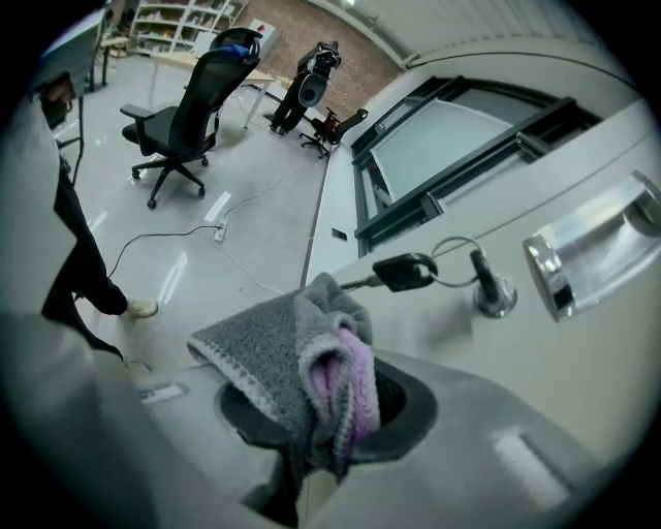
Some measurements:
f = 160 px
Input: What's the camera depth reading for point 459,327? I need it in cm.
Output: Its depth is about 6 centimetres.
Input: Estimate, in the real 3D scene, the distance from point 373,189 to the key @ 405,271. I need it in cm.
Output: I'd say 218 centimetres.
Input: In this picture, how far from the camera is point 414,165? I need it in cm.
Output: Approximately 127 centimetres.
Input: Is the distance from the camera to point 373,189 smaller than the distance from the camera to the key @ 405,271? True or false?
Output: False
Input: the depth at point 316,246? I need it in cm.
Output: Roughly 131 centimetres from the viewpoint.
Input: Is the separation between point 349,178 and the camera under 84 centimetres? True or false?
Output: False
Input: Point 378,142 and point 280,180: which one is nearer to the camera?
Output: Point 280,180 is closer to the camera.
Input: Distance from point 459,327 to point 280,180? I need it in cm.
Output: My estimate is 194 centimetres.
